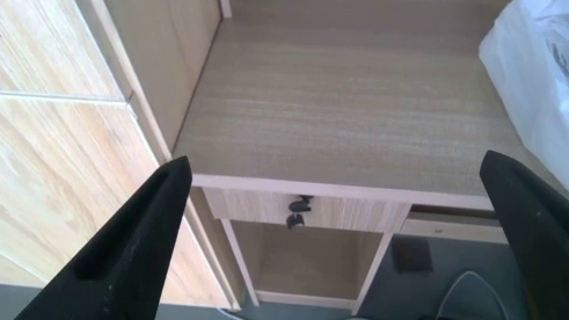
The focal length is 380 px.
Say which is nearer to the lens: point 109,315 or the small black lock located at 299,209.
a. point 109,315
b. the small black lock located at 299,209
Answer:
a.
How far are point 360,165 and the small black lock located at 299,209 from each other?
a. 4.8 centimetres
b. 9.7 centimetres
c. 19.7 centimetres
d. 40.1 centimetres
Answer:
b.
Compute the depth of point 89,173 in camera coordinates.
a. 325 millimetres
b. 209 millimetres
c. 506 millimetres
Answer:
c.
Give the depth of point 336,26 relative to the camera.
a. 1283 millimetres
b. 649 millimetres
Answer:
b.
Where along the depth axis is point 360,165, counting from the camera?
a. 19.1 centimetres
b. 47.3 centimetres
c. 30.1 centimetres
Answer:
b.
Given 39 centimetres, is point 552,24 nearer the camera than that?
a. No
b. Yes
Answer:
a.
